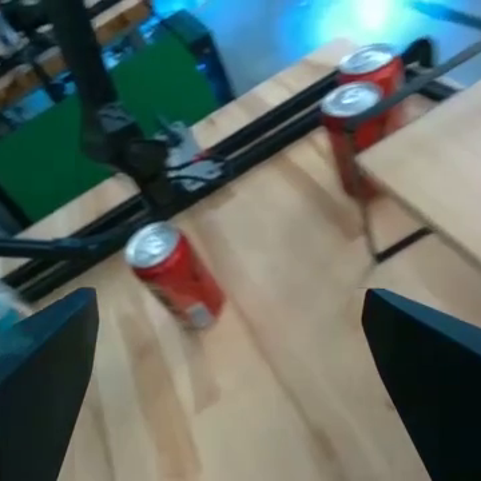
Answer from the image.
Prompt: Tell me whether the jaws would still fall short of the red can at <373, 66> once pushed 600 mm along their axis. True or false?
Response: False

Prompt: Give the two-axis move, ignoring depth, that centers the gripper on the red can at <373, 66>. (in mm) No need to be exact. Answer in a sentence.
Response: Adjust 171 mm right and 64 mm up.

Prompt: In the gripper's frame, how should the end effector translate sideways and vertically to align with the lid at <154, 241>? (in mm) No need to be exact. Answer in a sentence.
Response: Go 57 mm left and 98 mm down.

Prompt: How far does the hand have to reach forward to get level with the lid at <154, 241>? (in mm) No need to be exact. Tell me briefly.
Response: Roughly 304 mm ahead of the tips.

